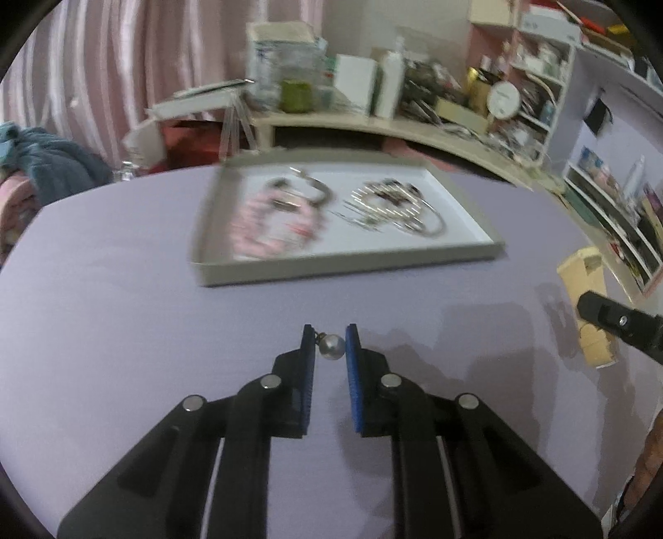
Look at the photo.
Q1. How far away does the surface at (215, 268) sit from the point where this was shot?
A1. 17.0 centimeters.

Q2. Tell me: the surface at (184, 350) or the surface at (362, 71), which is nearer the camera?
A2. The surface at (184, 350).

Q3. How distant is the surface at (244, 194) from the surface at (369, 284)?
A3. 17.9 centimeters.

